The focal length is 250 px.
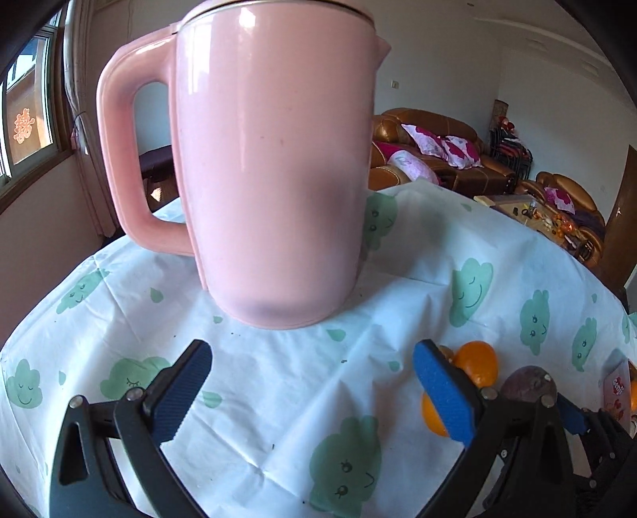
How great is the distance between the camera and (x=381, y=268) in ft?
0.730

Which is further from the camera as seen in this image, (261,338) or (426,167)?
(426,167)

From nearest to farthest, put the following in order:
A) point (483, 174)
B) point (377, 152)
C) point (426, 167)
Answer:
point (377, 152) < point (426, 167) < point (483, 174)

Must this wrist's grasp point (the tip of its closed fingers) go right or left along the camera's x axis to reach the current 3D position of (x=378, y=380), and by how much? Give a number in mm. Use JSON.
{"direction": "right", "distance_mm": 42}

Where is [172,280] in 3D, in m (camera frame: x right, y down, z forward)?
(-0.122, 0.007, 0.189)

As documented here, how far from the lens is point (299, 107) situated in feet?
0.298

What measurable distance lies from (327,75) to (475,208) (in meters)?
0.206

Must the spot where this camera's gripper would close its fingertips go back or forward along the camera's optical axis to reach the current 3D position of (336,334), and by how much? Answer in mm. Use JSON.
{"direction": "forward", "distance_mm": 46}

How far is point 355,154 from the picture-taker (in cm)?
12.4

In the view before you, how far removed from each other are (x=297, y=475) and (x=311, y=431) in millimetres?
28

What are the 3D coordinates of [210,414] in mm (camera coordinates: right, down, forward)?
(-63, 88, 123)

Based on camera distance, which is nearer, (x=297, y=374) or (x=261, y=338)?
(x=297, y=374)

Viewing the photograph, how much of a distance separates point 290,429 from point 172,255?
0.573ft

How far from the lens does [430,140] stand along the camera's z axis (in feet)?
5.852

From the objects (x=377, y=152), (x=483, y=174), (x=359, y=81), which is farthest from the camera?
(x=483, y=174)

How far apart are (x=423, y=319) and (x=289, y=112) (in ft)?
0.514

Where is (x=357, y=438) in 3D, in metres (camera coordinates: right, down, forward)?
(0.025, 0.092, 0.110)

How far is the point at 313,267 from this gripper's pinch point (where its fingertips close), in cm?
4.6

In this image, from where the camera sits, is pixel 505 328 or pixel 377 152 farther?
pixel 377 152

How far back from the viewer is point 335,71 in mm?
84

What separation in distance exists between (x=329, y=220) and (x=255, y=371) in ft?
0.356

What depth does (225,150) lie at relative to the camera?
102 mm

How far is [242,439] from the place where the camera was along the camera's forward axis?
11.4 cm

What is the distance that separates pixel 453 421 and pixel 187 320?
0.190 meters

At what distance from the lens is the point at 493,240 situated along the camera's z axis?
0.183 meters

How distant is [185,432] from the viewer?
0.111 m

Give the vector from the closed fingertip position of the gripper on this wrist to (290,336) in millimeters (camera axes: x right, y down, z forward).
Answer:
(-15, 12, 44)
